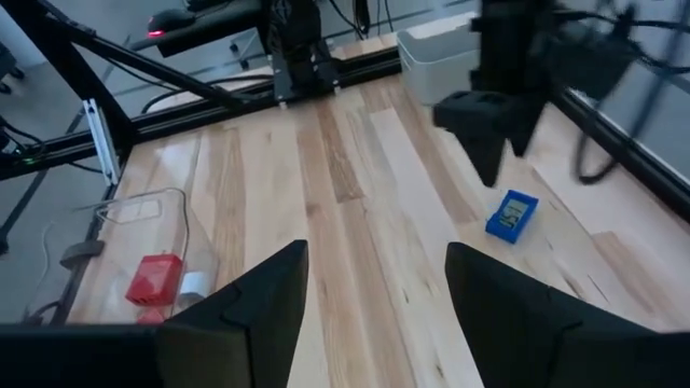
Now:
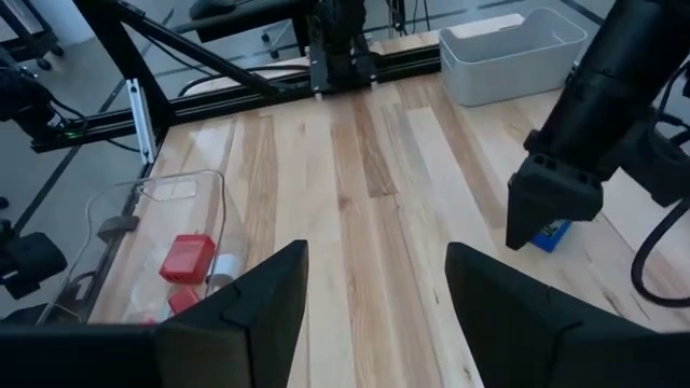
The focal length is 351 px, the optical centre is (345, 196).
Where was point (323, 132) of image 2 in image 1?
[289, 140]
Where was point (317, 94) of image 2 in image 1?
[281, 103]
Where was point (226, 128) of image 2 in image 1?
[192, 143]
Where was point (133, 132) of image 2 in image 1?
[94, 153]
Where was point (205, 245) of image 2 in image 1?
[173, 264]
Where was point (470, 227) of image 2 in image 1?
[438, 227]
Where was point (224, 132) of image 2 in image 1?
[190, 147]
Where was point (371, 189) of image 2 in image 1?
[338, 194]
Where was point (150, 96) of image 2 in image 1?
[109, 116]
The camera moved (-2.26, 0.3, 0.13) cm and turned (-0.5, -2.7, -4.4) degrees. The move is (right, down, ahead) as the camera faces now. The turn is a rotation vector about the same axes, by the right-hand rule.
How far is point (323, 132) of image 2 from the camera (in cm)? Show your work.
In image 1: (289, 140)
Lens distortion: small
With the camera's turn undone = (289, 140) rotated by (0.5, 2.7, 4.4) degrees = (310, 134)
Shift in x = 310 - 323 = -13 px
Pixels from centre = 310 - 345 = -35 px
Depth = (focal length * move right - pixels from centre * move ahead) / shift = (351 * (-2.26) - (-35) * 0.13) / (-13) = (-793.26 - (-4.55)) / (-13) = -788.71 / (-13) = 60.7 cm
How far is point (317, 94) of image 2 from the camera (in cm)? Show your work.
In image 1: (281, 103)
Lens distortion: small
With the camera's turn undone = (281, 103) rotated by (0.5, 2.7, 4.4) degrees = (305, 96)
Shift in x = 305 - 317 = -12 px
Pixels from centre = 305 - 345 = -40 px
Depth = (focal length * move right - pixels from centre * move ahead) / shift = (351 * (-2.26) - (-40) * 0.13) / (-12) = (-793.26 - (-5.2)) / (-12) = -788.06 / (-12) = 65.7 cm
